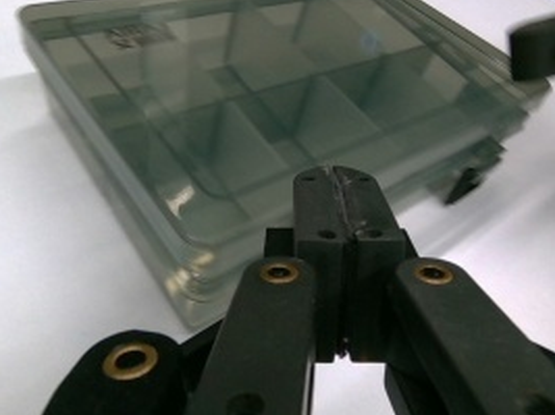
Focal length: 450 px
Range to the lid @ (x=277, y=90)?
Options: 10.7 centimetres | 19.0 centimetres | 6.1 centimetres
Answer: 19.0 centimetres
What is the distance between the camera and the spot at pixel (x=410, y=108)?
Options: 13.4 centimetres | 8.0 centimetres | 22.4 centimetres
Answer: 22.4 centimetres
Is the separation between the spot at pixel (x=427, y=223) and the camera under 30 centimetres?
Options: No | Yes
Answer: Yes
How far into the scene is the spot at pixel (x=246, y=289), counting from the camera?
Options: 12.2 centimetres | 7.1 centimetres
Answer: 7.1 centimetres
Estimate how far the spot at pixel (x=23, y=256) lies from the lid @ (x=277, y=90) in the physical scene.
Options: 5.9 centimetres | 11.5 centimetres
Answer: 11.5 centimetres
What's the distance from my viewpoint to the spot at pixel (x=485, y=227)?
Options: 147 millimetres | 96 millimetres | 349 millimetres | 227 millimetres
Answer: 227 millimetres
